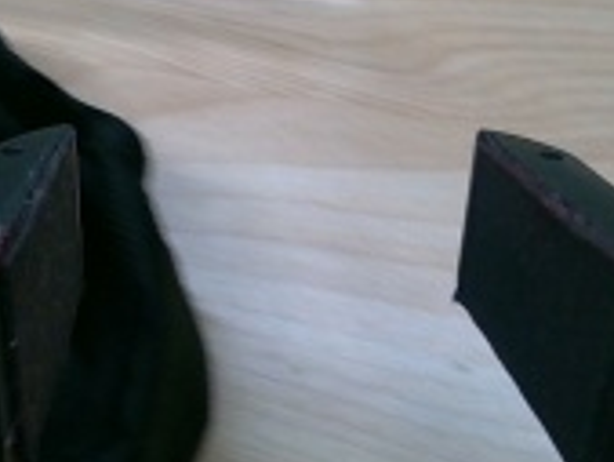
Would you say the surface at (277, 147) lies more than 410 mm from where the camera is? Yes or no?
no

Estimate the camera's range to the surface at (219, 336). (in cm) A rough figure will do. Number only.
18

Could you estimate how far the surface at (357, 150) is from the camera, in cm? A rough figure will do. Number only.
20

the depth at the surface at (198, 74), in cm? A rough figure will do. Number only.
22

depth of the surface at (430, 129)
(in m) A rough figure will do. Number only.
0.20

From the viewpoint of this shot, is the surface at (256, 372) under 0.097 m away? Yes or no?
no

